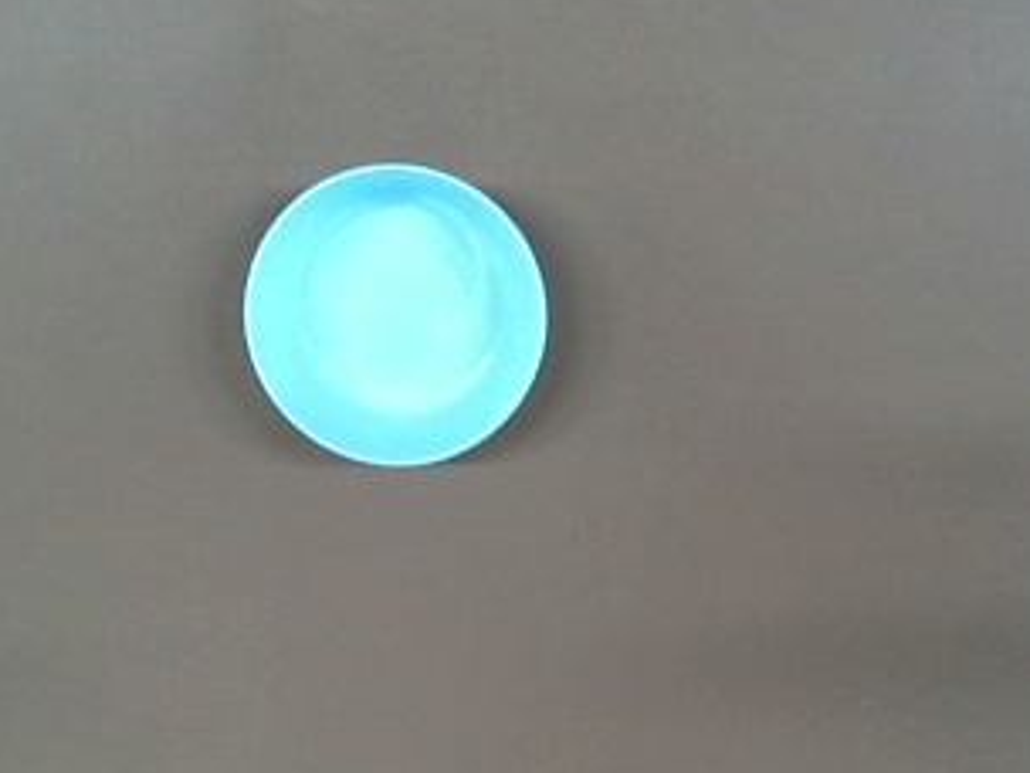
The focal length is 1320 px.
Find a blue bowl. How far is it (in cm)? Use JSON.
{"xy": [394, 313], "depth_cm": 56.3}
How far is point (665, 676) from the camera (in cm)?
61.5
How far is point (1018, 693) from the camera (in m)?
0.625
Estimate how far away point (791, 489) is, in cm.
59.3
